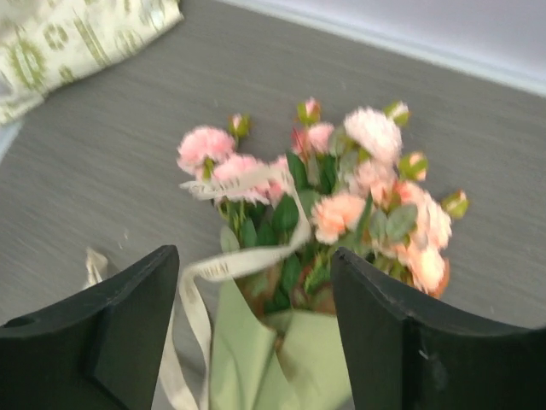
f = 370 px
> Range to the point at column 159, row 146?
Around 50.1cm.
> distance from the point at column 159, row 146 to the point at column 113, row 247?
About 14.8cm apart.
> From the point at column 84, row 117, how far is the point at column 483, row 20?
53.1cm
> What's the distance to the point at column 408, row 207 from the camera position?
34.3cm from the camera.
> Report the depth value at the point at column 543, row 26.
The point at column 543, row 26 sits about 40.5cm away.
